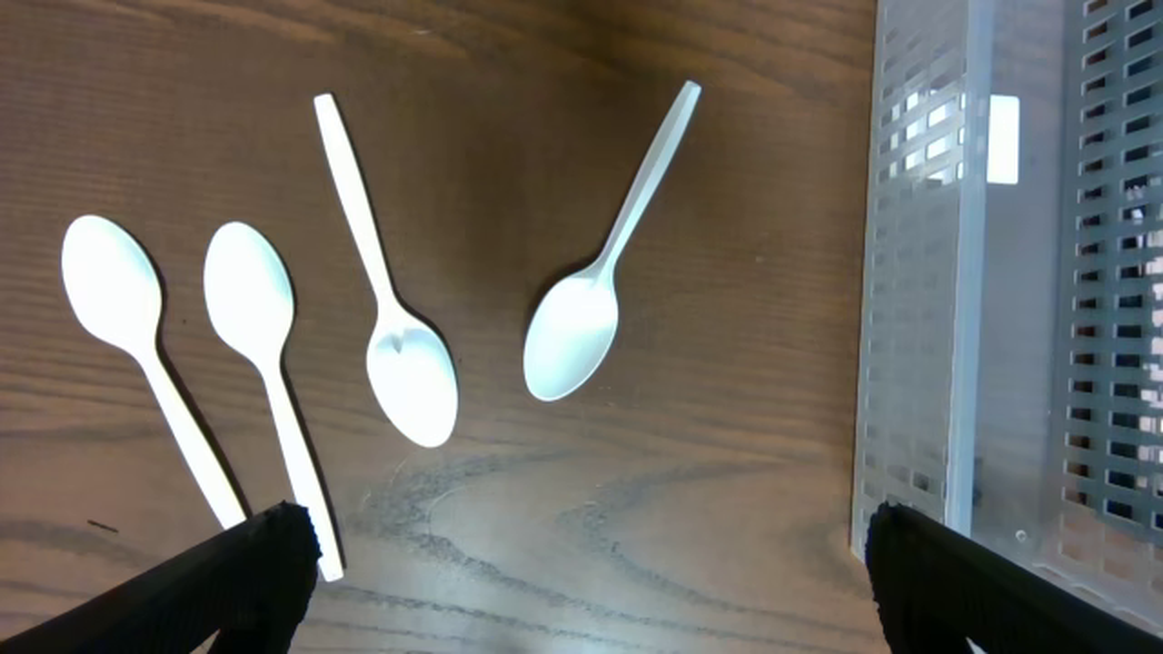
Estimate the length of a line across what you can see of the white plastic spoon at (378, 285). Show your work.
Real size ≈ 16.0 cm
Edges: (318, 123), (438, 445)
Size in the image = √((438 − 318)² + (445 − 123)²) = 344 px
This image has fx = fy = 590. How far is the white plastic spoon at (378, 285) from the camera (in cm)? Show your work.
Depth = focal length × real size ÷ size in the image = 590 × 16.0 ÷ 344 = 27.4 cm
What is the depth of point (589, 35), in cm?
28.4
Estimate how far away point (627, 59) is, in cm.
28.6
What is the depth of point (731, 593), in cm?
28.8
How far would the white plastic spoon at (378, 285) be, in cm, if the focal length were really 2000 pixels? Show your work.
Depth = focal length × real size ÷ size in the image = 2000 × 16.0 ÷ 344 = 93.0 cm
